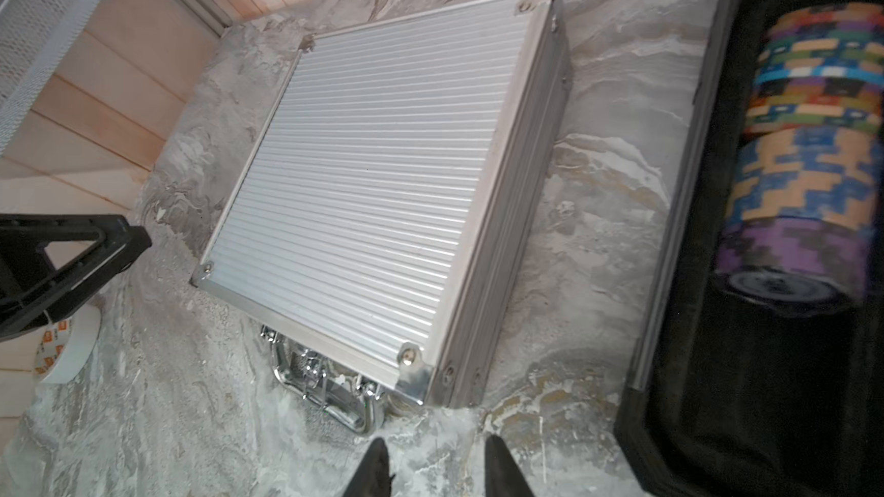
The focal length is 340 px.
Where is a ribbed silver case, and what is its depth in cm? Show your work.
Position in the image: (368, 239)
Endpoints: (331, 358), (431, 11)
Apparent span = sqrt((431 - 331)^2 + (358 - 11)^2) = 361 px
Physical span ≈ 20.5 cm
Depth = focal length * physical span / apparent span = 340 * 20.5 / 361 = 19.3 cm
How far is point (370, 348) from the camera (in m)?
0.158
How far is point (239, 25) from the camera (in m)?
0.563
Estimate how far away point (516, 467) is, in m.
0.080
